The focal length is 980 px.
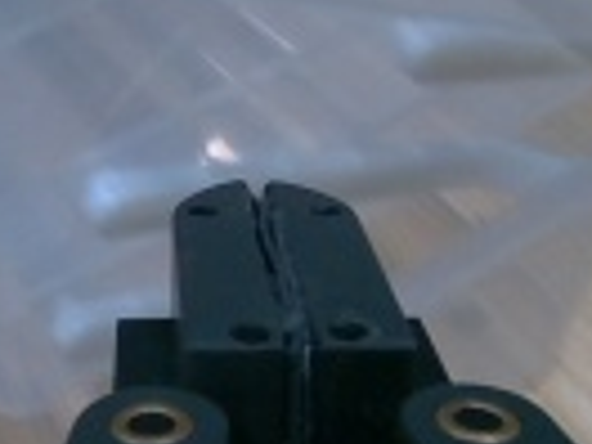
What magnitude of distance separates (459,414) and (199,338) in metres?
0.022

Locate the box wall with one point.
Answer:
(172, 172)

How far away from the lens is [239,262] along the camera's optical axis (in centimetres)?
9.5

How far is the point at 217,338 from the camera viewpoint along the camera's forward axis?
0.268 feet

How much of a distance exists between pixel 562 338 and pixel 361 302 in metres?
0.214

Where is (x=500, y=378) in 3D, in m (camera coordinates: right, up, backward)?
(0.055, -0.043, -0.276)

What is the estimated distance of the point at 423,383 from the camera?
86 mm

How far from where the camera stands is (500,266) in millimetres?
193

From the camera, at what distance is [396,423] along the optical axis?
73 mm

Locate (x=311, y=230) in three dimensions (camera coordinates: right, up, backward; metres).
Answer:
(0.001, -0.001, -0.105)

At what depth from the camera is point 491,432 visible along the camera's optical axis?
0.073m

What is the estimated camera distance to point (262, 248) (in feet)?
0.336

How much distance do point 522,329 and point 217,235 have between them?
0.178 m

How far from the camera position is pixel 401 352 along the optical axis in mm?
82
